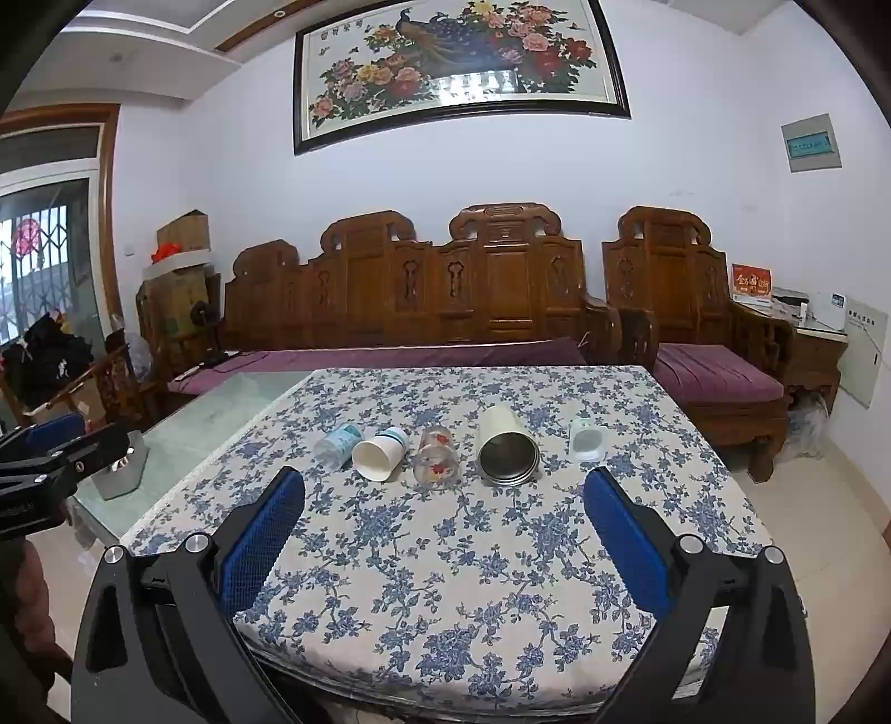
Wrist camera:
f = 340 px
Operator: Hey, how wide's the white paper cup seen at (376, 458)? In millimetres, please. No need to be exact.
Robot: 61 mm or so.
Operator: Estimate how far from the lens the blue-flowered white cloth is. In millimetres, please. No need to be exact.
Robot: Around 309 mm.
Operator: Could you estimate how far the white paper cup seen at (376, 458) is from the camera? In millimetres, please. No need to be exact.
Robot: That's 514 mm.
